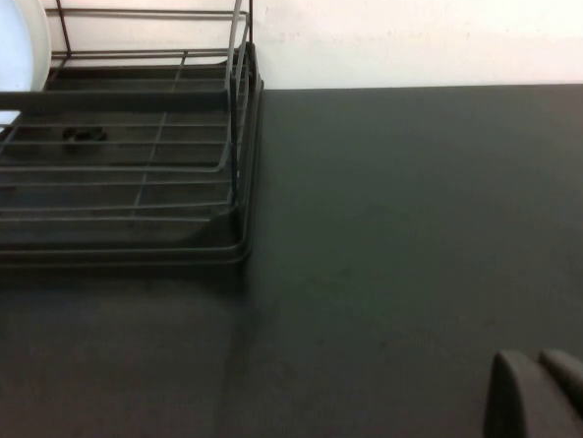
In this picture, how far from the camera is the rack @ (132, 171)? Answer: 48.2 centimeters
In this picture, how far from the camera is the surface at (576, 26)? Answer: 63.8 centimeters
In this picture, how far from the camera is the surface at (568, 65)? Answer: 66.0 centimeters
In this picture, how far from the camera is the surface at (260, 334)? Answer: 37.2 centimeters
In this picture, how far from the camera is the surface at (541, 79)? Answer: 66.9 centimeters
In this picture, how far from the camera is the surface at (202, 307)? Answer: 38.8 centimeters
